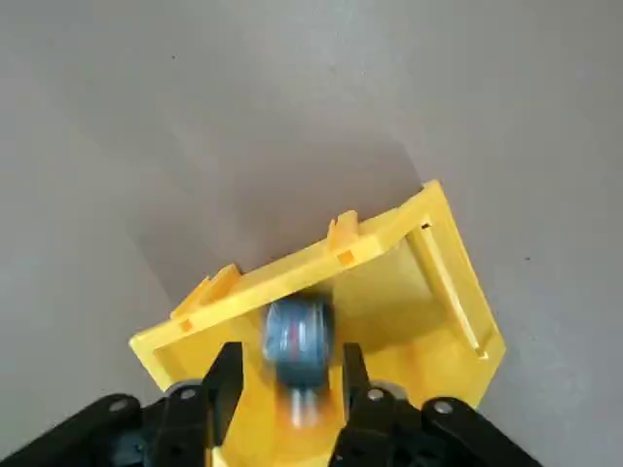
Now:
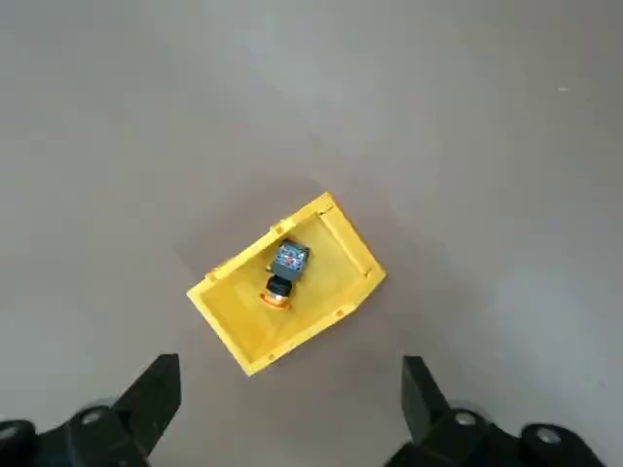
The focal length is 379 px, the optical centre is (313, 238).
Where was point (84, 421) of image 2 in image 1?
on the gripper
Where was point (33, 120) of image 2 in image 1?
out of view
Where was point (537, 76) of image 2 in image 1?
out of view
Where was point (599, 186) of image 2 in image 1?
out of view
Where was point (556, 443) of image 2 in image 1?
on the gripper
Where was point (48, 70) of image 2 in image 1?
out of view
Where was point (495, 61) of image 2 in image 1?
out of view
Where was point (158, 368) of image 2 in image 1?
on the gripper
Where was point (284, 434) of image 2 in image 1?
out of view
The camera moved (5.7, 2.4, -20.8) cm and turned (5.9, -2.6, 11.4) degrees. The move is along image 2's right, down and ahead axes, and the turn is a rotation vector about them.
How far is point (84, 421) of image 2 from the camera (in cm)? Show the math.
Match in image 1: it moves with the camera, so can't triangulate
Depth: about 9.4 cm
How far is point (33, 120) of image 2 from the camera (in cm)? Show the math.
Match in image 1: out of view, so can't triangulate
Depth: about 47.4 cm
